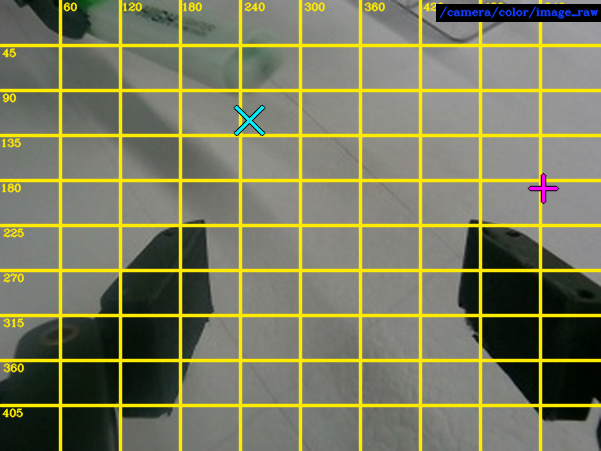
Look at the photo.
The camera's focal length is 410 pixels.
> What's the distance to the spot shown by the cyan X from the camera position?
205 millimeters
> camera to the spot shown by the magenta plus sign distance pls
190 millimeters
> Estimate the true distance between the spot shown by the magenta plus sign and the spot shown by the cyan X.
143 millimeters
